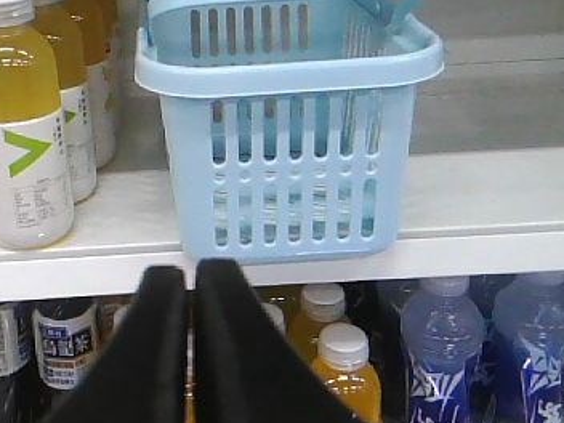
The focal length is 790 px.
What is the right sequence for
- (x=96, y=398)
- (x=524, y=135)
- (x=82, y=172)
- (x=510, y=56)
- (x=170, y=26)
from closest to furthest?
1. (x=96, y=398)
2. (x=170, y=26)
3. (x=82, y=172)
4. (x=524, y=135)
5. (x=510, y=56)

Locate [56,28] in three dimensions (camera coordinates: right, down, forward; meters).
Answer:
(-0.167, -0.136, 0.567)

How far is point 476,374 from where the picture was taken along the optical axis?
0.801 meters

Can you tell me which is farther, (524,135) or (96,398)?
(524,135)

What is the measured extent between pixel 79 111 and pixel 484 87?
469 millimetres

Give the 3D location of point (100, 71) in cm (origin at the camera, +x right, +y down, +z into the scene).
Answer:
(-15.4, -11.8, 65.4)

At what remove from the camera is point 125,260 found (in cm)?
57.2

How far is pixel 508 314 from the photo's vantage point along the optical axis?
749mm

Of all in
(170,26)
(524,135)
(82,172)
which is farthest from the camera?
(524,135)

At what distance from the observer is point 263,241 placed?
21.42 inches

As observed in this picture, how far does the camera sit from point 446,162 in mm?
711

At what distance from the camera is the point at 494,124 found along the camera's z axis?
2.595ft

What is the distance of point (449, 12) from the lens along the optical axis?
0.883 metres

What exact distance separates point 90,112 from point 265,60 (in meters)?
0.164

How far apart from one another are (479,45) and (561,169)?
0.823ft

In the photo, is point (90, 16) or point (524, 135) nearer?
point (90, 16)

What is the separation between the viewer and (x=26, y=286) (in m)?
0.568

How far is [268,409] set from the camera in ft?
0.263

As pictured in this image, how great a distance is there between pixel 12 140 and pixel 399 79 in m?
0.260

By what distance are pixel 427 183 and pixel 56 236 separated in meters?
0.304

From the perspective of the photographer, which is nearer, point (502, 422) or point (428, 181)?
point (428, 181)

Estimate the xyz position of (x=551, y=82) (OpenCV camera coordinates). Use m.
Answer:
(0.289, -0.141, 0.890)

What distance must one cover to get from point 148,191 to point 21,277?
0.138 m
